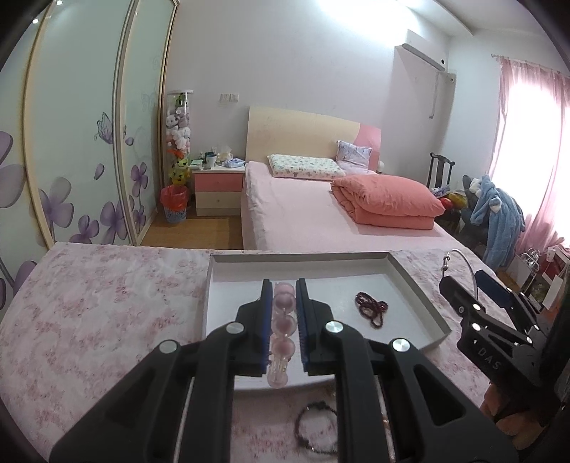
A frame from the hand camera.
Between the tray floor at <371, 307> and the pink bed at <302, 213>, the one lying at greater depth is the pink bed.
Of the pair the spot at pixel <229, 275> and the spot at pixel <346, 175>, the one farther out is the spot at pixel <346, 175>.
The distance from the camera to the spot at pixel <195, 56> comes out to 1.47m.
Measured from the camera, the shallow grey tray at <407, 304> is 0.32m away.
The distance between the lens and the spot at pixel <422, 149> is 2.44m.
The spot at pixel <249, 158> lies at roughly 2.05m from the camera.
